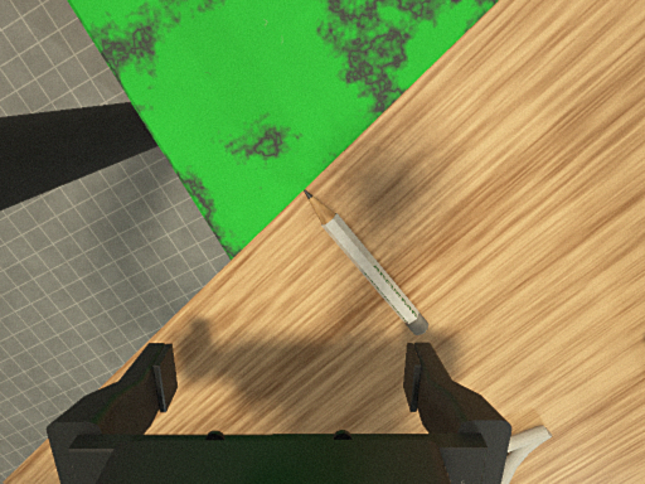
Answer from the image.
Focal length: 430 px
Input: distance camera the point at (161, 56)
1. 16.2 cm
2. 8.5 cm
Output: 1
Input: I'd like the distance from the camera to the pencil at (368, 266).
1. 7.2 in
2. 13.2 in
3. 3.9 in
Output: 1
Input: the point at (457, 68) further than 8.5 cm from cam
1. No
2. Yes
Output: 2
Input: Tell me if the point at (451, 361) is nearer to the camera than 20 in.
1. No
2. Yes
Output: 2
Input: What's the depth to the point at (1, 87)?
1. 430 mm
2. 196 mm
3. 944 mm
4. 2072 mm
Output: 3
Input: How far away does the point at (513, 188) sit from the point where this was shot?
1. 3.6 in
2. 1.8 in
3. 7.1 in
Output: 3
